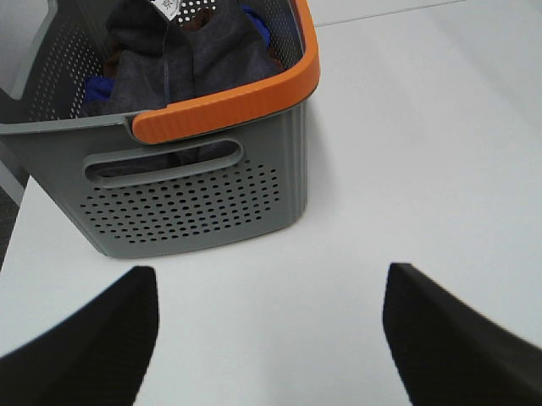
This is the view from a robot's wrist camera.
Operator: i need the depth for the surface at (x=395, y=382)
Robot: Approximately 0.333 m.
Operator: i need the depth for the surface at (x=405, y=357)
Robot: Approximately 0.107 m.
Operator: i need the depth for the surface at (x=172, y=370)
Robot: Approximately 0.356 m.
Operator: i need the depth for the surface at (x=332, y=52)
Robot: Approximately 0.652 m.
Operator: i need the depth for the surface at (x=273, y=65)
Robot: Approximately 0.483 m.
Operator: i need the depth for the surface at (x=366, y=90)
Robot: Approximately 0.581 m.
